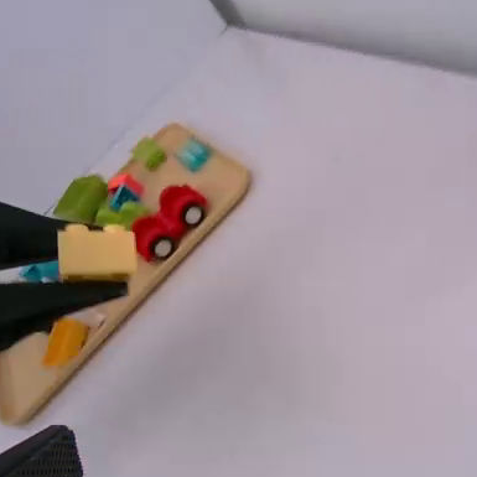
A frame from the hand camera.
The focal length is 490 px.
Q1. In a depth image where larger numbers mean farther from the camera, which would have the smaller value, the red toy car or the yellow block at (89, 254)?
A1. The yellow block.

Q2. In a depth image where larger numbers mean farther from the camera, which would have the smaller value, the red toy car or the yellow block at (89, 254)?
A2. The yellow block.

